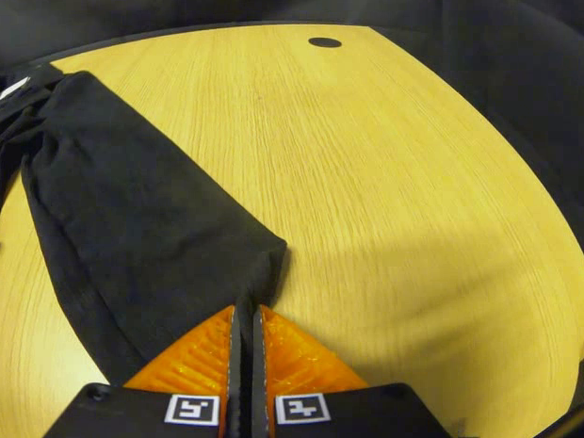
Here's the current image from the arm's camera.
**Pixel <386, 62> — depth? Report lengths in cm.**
Approximately 40.2 cm.

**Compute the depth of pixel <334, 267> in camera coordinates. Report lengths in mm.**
Approximately 182 mm.

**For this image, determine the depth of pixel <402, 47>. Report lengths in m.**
Approximately 0.775 m.

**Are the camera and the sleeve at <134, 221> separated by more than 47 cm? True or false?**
False.

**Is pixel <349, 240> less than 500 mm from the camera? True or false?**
True.

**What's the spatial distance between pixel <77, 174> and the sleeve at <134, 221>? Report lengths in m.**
Approximately 0.085 m.

